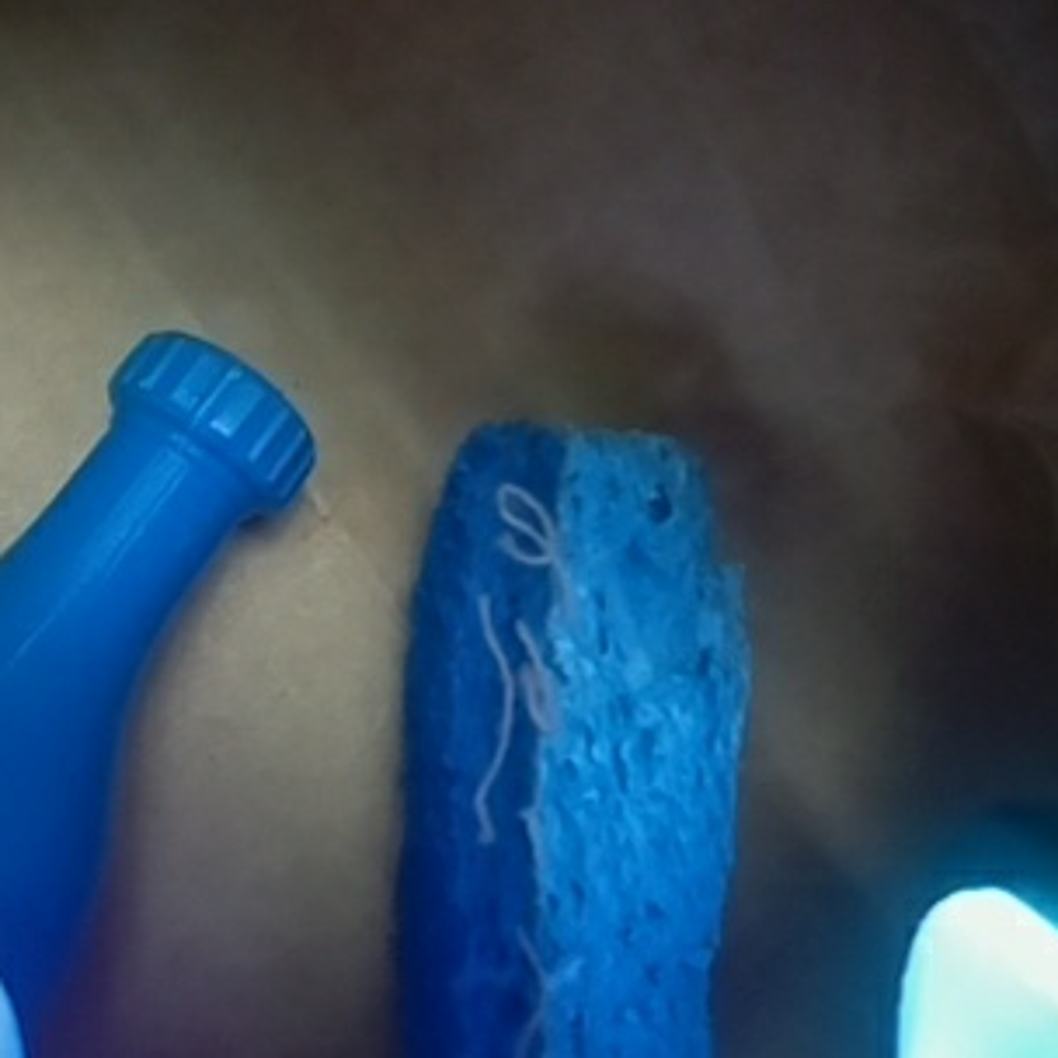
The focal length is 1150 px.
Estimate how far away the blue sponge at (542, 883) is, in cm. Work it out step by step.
Real size ≈ 2.4 cm
Endpoints: (403, 878), (723, 891)
Size in pixels = √((723 − 403)² + (891 − 878)²) = 320 px
Distance = focal length × real size ÷ size in pixels = 1150 × 2.4 ÷ 320 = 8.6 cm
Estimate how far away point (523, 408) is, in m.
0.106
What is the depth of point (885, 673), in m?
0.106
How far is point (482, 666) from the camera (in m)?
0.086
